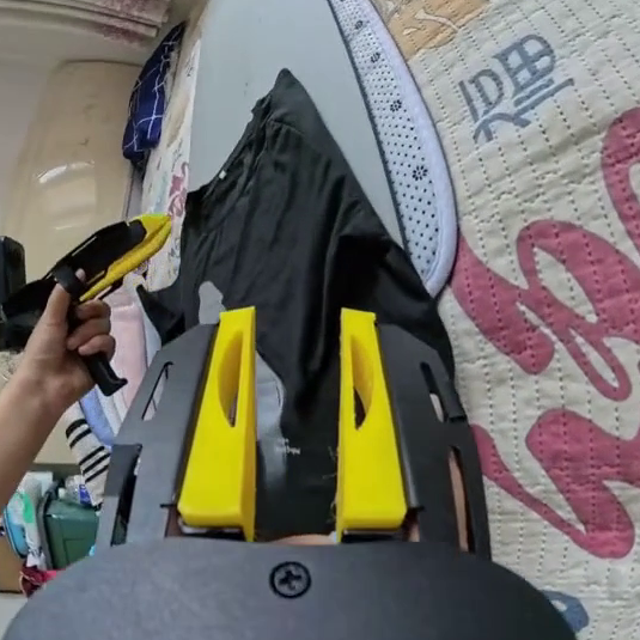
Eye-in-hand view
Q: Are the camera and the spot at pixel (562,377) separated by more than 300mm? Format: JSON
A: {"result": false}
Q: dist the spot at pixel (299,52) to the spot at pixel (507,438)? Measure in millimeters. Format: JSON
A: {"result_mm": 559}
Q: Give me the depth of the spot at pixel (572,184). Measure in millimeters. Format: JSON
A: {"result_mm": 183}
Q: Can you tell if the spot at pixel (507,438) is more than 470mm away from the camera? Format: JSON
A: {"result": false}
